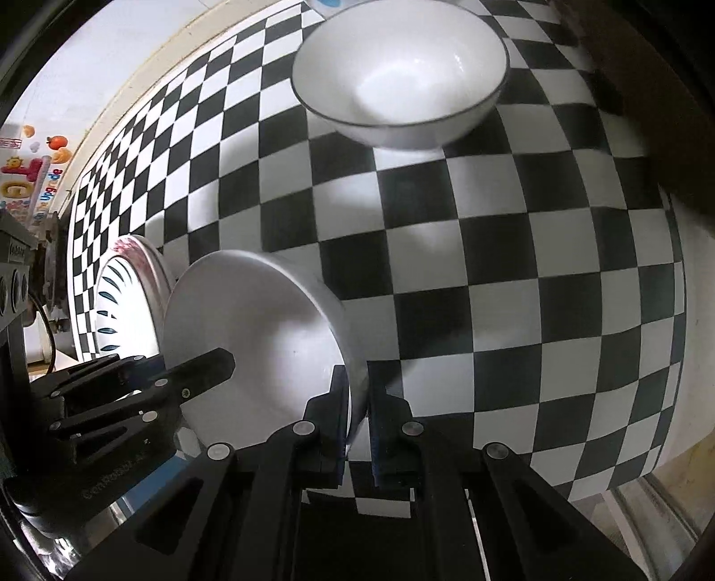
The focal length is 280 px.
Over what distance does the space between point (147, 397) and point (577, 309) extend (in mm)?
220

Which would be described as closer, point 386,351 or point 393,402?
point 393,402

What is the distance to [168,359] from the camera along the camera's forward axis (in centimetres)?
13.4

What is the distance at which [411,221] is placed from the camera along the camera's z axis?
0.145 metres

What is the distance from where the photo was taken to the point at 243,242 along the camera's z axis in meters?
0.180

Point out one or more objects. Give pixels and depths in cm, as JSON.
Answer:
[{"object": "dark-rimmed white bowl", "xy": [397, 75], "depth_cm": 13.6}]

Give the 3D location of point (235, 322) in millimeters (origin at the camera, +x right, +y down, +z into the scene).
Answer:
(-68, 11, 146)

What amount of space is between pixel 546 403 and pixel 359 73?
0.243 meters

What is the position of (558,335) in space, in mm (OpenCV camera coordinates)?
(113, 18, 124)

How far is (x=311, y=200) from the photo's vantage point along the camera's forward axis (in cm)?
16.2

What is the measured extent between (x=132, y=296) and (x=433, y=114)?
0.977 ft

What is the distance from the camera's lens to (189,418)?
132 millimetres

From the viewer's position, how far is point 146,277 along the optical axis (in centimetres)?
16.6

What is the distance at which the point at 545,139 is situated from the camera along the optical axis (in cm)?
11.4

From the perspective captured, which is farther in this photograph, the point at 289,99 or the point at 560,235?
the point at 289,99

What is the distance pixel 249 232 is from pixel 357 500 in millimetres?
212

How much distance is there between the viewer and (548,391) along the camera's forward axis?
0.418 ft

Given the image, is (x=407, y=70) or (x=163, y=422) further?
(x=407, y=70)
